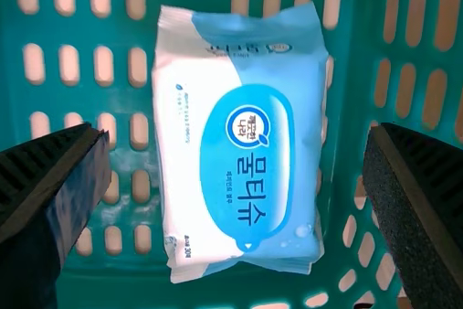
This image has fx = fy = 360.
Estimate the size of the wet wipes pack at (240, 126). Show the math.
Real size ≈ 12.8 cm
Endpoints: (239, 15), (243, 261)
Size in pixels = sqrt((243 - 239)^2 + (261 - 15)^2) = 246 px
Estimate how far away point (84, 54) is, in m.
0.193
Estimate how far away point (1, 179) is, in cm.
8.4
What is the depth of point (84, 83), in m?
0.196
